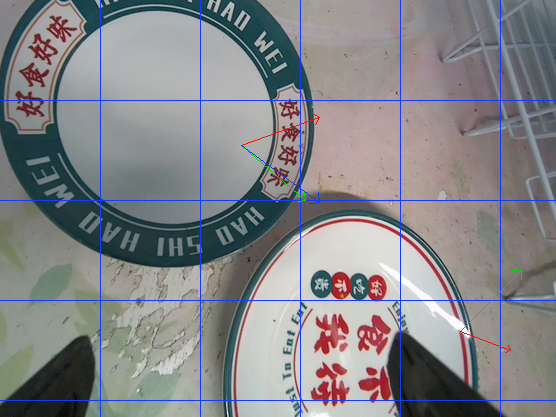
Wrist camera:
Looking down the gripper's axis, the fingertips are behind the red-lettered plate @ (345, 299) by 4 inches.
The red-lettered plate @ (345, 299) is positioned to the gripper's right.
